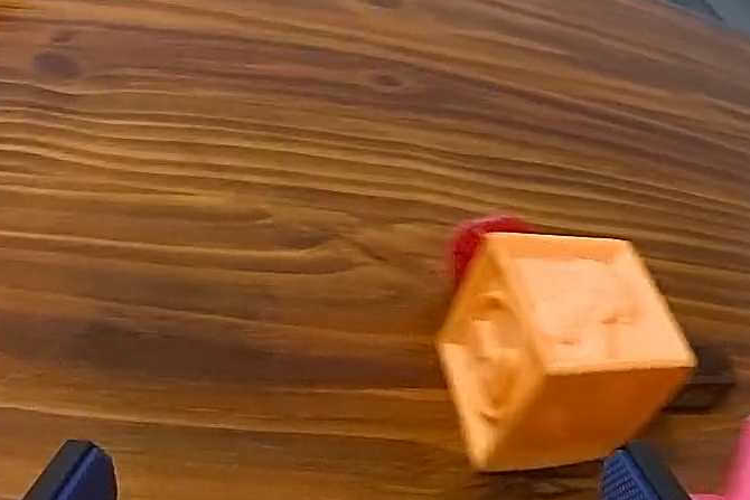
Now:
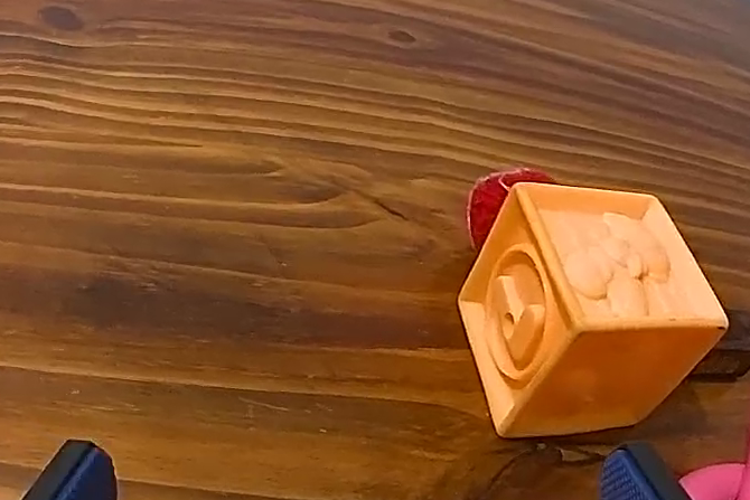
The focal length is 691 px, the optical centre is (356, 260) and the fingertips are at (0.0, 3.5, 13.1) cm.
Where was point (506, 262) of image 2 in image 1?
[482, 307]
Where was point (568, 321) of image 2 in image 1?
[539, 364]
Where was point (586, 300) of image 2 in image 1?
[557, 344]
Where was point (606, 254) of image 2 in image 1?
[575, 300]
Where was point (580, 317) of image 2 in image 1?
[551, 360]
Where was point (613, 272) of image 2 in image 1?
[583, 317]
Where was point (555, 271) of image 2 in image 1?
[527, 317]
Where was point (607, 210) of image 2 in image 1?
[578, 257]
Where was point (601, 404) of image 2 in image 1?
[574, 439]
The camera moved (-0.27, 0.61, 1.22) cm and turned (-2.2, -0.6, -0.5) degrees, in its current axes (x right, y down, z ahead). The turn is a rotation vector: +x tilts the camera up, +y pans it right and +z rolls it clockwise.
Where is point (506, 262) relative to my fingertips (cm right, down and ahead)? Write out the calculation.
In image 1: (482, 307)
Lens distortion: small
Without the rotation = (482, 307) rotated by (2.2, 0.6, 0.5) degrees = (489, 282)
Shift in y = 282 - 262 = 20 px
Pixels from centre = 282 - 260 = 22 px
Depth = (focal length * move down - pixels from centre * move ahead) / shift = (691 * 0.61 - 22 * 1.22) / 20 = (421.51 - 26.84) / 20 = 394.67 / 20 = 19.7 cm
Right of the camera = (x - centre x) * depth / focal length = (506 - 356) * 19.7 / 691 = 4.3 cm
Down from the camera = (y - centre y) * depth / focal length = (262 - 260) * 19.7 / 691 = 0.1 cm
From the fingertips = (right, down, depth) - fingertips = (4.3, 0.1, 19.7) - (0.0, 3.5, 13.1) = (4.3, -3.4, 6.6) cm
If I closed now, would that point be between the fingertips? no
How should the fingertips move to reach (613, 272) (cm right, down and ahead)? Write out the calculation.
In image 1: (583, 317)
Lens distortion: too large to triangulate
Depth ≈ 17.5 cm
Right of the camera ≈ 6.8 cm
Down from the camera ≈ 0.3 cm
From the fingertips = (right, down, depth) - fingertips = (6.8, 0.3, 17.5) - (0.0, 3.5, 13.1) = (6.8, -3.2, 4.4) cm
If I closed now, would that point be between the fingertips? no
